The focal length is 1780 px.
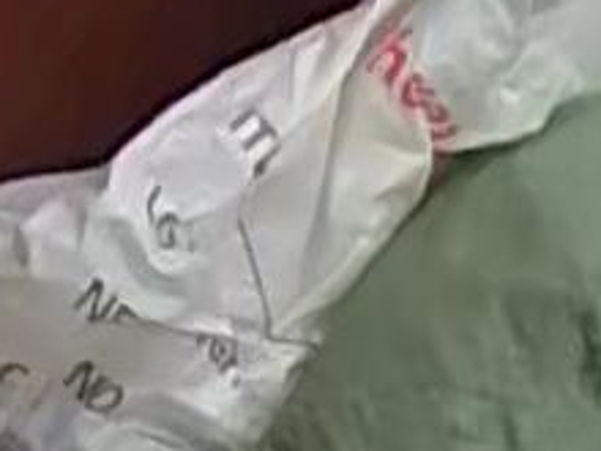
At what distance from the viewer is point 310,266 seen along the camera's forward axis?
56.13 inches

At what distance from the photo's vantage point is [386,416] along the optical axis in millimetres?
1265

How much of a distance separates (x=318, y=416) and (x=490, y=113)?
270 millimetres

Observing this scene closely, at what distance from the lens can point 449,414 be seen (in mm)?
1245

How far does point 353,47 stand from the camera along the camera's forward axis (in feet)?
4.325

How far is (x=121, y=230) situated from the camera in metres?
1.265

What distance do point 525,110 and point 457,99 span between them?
7.2cm

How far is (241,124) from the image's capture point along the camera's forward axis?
48.62 inches

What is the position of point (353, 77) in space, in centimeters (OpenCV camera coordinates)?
(4.0, -11.0, 132.9)

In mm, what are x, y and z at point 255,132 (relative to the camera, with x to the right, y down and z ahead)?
(-31, -64, 1234)

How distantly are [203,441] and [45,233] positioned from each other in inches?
7.61

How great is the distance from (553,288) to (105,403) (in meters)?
0.342

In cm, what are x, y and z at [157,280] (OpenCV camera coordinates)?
(-10.4, 3.9, 127.8)

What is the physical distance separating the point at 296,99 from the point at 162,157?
20.5cm

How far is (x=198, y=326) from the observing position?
1292 mm

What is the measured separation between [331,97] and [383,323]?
0.187 meters

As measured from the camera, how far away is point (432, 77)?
146.1cm

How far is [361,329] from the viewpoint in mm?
1297
